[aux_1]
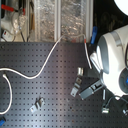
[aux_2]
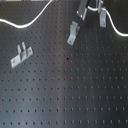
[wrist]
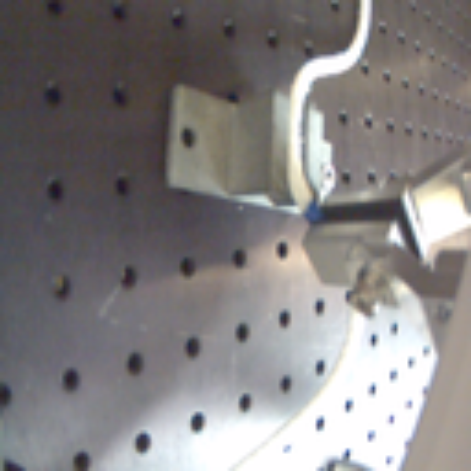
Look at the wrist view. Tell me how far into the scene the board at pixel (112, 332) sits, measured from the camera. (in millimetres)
131 millimeters.
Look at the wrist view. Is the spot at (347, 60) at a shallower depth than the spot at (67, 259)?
No.
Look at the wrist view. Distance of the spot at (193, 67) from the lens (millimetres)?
147 millimeters.
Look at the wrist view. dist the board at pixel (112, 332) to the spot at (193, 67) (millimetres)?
82 millimeters.
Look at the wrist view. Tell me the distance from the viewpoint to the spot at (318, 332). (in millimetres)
192 millimeters.
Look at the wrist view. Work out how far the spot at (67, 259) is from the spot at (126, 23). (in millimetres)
67 millimeters.
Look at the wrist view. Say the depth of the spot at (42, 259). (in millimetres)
116 millimeters.
